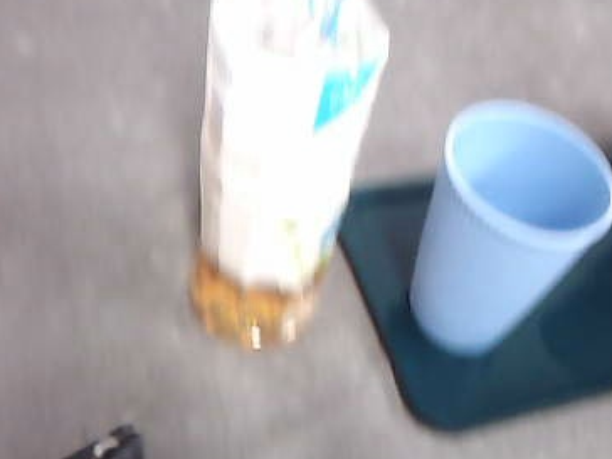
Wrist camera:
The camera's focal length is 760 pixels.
Input: Distance from the surface at (493, 76) to the surface at (125, 253)? Round it. Spell it out.
Output: thirty centimetres
Input: What depth does the camera see the surface at (165, 241) at? Round it. Spell it out.
Output: forty-two centimetres
Input: Depth check: is the surface at (125, 253) in front of the surface at (493, 76) from the camera's point of view? Write 1 for yes and 0 for no.
Output: 1
Input: Tell me: the surface at (58, 449) or the surface at (458, 355), which is nearer the camera?
Output: the surface at (58, 449)
Input: What's the camera's distance to the surface at (207, 10)? Round it. Spell it out.
Output: fifty-five centimetres
Input: What distance is the surface at (66, 147) from the camera at? Round it. Spell it out.
Output: forty-five centimetres
Input: Say how far the surface at (458, 355) is from the surface at (165, 241). Round it. Spell it out.
Output: seventeen centimetres
